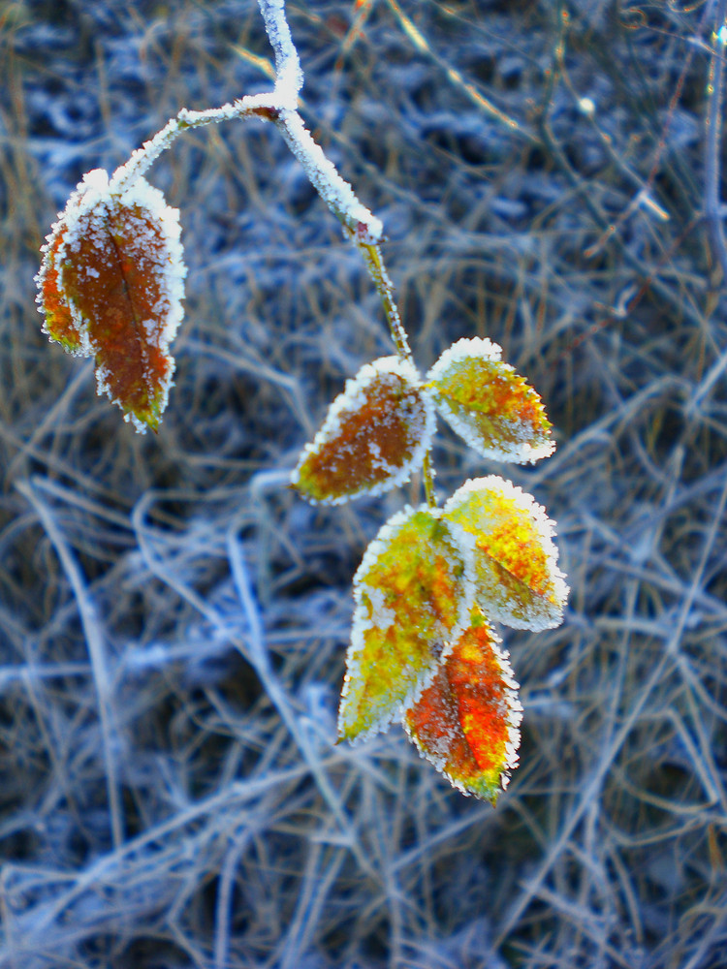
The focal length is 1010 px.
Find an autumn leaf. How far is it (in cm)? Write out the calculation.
Location: (116, 291)
Edges: (99, 169), (140, 430)
Span in pixels = sqrt((140 - 99)^2 + (430 - 169)^2) = 264 px
Actual span: about 4.0 cm
Distance = focal length * actual span / span in pixels = 1010 * 4.0 / 264 = 15.3 cm
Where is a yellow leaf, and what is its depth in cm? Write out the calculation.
Location: (404, 616)
Edges: (362, 736), (439, 512)
Span in pixels = sqrt((439 - 362)^2 + (736 - 512)^2) = 237 px
Actual span: about 3.3 cm
Distance = focal length * actual span / span in pixels = 1010 * 3.3 / 237 = 14.1 cm
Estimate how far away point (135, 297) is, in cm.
15.1
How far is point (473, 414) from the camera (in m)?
0.149
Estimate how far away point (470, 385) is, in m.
0.149
